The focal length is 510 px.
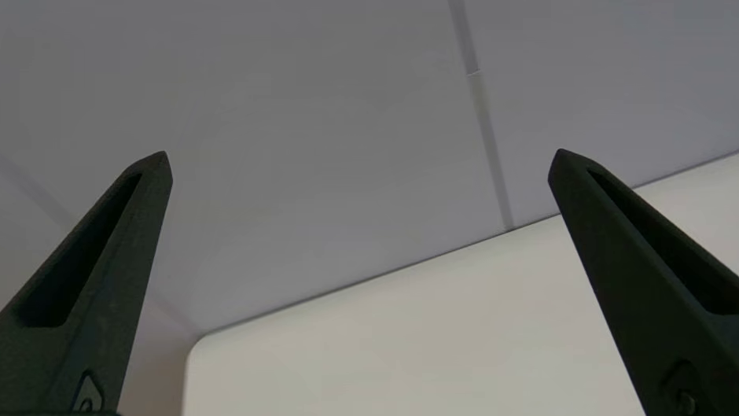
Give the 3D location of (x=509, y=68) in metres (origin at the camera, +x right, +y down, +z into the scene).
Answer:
(0.120, -0.121, 0.445)

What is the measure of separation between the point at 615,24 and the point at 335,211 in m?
0.306

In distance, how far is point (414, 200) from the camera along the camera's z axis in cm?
54.5

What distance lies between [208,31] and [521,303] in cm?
40.2

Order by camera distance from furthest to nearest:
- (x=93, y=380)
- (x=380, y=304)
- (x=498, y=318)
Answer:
(x=380, y=304) > (x=498, y=318) > (x=93, y=380)

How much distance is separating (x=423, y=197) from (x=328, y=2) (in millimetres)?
242

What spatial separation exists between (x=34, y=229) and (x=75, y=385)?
487 mm

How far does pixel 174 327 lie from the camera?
62.2 cm

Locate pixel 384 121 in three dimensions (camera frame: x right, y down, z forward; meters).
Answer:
(0.012, -0.079, 0.461)

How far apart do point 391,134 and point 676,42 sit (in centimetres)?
26.5

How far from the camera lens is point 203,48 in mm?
372

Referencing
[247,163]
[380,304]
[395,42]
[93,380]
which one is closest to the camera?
[93,380]

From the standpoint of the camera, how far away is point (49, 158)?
0.412 meters

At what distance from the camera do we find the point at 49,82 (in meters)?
0.364

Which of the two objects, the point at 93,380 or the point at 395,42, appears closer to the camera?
the point at 93,380

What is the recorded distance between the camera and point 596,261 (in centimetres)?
10.7

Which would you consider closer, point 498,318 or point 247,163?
point 247,163

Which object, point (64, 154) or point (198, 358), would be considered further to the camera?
point (198, 358)

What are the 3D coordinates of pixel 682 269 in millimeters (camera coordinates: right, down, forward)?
(53, 10, 91)

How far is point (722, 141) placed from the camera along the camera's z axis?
0.565 m

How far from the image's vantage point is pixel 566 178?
12.0 centimetres

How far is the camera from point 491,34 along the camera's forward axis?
0.417 m

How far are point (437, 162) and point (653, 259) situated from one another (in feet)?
1.407
